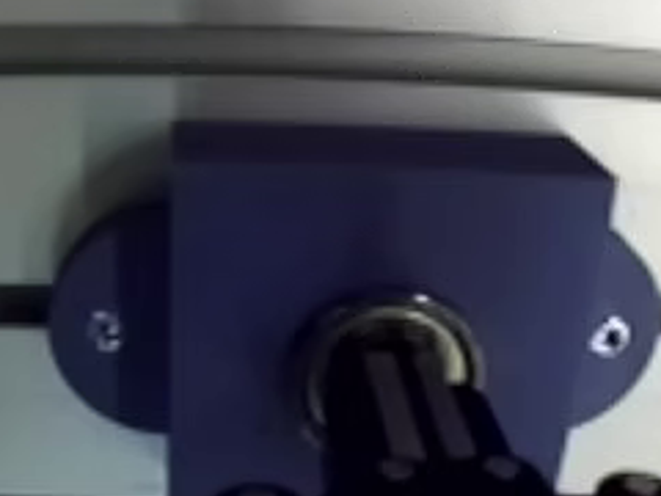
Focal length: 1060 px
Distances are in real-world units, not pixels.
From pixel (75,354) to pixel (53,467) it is 1.3 inches.
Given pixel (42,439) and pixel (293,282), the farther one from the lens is pixel (42,439).
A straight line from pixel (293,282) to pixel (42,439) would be 2.8 inches long.
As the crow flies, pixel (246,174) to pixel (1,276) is 2.3 inches.
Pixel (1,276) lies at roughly 7.6 inches from the camera.
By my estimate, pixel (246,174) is 6.6 inches from the camera.
